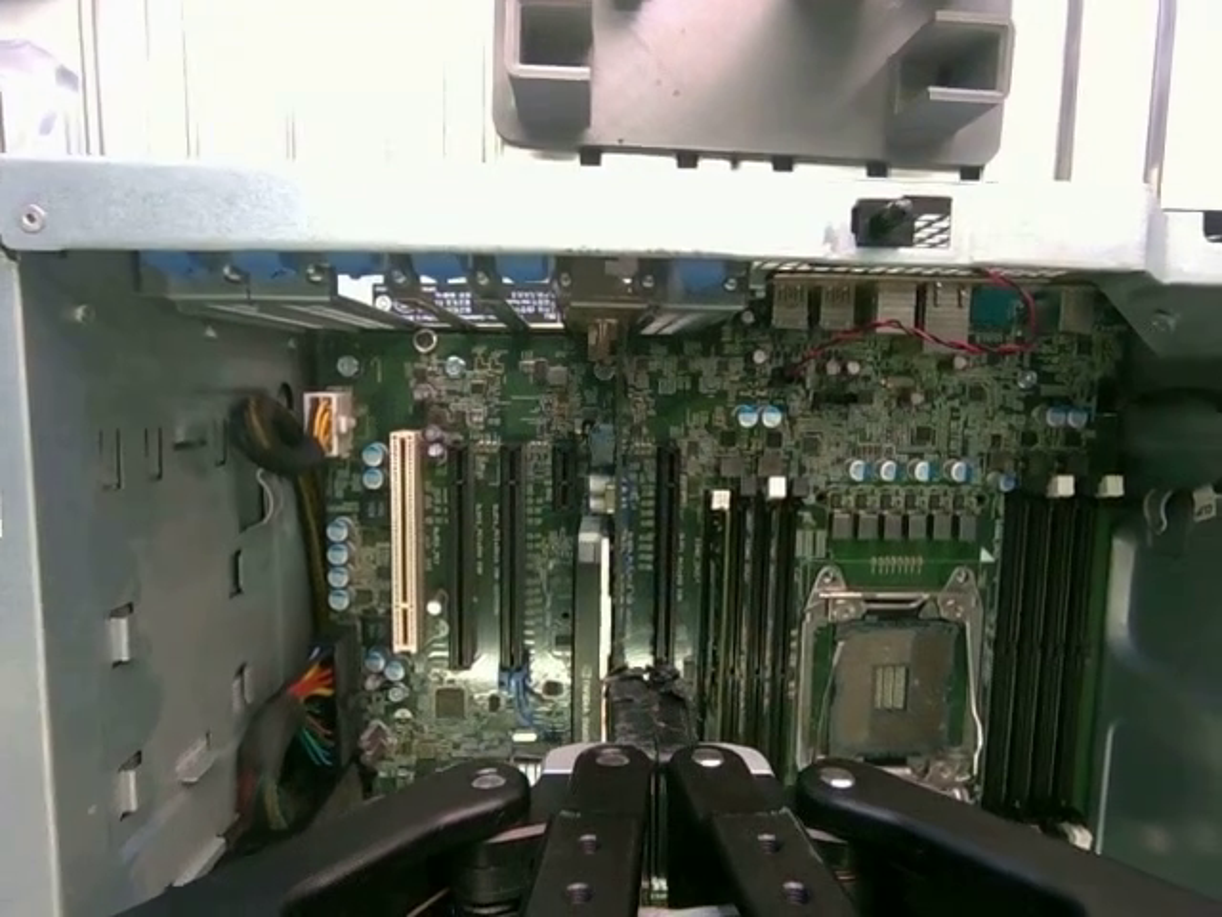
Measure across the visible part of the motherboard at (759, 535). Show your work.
True size ≈ 27.3 cm
Opposite edges: (327, 530), (1004, 539)
Apparent size = sqrt((1004 - 327)^2 + (539 - 530)^2) = 677 px
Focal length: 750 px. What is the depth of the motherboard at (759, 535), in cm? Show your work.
Depth = focal length * true size / apparent size = 750 * 27.3 / 677 = 30.2 cm
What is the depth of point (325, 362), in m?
0.29
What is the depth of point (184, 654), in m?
0.21
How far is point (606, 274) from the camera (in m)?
0.18
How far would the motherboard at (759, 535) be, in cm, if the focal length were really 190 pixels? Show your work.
Depth = focal length * true size / apparent size = 190 * 27.3 / 677 = 7.7 cm
